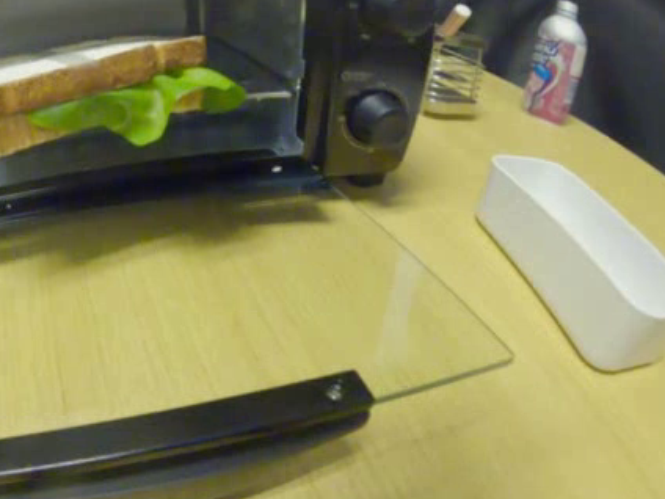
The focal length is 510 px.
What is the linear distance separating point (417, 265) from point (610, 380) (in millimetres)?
131

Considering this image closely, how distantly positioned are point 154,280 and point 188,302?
2.4 cm

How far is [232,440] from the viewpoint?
0.437ft

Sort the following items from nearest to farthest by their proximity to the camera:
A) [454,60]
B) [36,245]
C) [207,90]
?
1. [207,90]
2. [36,245]
3. [454,60]

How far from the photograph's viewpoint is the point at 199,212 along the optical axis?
0.29 m

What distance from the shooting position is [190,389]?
18.9 centimetres

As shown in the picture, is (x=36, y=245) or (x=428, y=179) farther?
(x=428, y=179)

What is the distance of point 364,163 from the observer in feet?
0.99

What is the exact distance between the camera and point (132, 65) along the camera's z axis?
0.19 m

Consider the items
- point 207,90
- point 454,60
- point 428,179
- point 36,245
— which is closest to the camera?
point 207,90

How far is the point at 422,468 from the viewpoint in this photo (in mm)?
181

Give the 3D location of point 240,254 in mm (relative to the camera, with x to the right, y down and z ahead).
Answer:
(-47, 3, 264)

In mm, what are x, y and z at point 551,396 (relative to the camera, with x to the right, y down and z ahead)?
(111, 73, 226)

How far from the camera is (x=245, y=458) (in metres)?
0.14

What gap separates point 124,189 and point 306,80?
0.12 meters

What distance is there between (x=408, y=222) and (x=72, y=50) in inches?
8.56

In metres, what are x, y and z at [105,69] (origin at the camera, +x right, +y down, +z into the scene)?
(-0.082, -0.086, 0.179)

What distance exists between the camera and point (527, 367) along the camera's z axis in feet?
0.78

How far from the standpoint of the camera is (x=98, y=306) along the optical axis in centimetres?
21.6

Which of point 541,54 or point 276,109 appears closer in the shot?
point 276,109

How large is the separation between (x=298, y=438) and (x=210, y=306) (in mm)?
99

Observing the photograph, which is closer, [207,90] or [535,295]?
[207,90]

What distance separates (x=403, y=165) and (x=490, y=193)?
0.10m
